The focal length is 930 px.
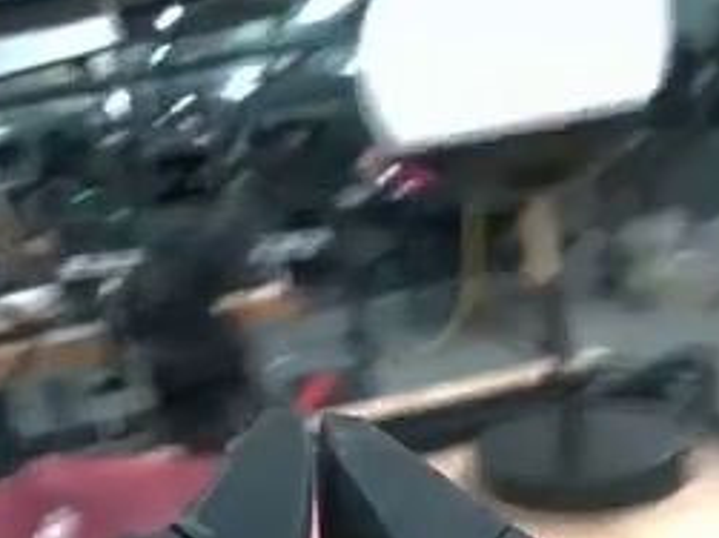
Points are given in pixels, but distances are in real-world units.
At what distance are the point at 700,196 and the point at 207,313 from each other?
508.5 centimetres

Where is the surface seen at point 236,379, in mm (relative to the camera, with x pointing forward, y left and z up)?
(760, 103, -91)

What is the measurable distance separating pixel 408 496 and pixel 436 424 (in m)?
0.751

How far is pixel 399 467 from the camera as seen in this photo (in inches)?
3.56

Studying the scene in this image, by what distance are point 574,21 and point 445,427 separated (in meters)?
0.359

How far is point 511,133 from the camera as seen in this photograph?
1.960 ft

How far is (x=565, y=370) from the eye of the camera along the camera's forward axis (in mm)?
702

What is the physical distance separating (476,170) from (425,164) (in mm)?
34

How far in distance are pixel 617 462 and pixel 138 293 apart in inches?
13.42

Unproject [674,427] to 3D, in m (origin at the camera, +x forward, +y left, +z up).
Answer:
(0.689, -0.220, -0.113)

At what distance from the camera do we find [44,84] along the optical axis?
14.780 feet

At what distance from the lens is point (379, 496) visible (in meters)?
0.085

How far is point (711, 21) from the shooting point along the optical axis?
5.058 m

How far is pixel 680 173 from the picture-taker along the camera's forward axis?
5.313 meters

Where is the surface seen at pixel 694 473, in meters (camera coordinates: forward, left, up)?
(0.663, -0.225, -0.140)

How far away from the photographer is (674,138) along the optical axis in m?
5.266

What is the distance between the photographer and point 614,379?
83.7cm

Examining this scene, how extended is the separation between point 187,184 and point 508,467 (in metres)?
0.301
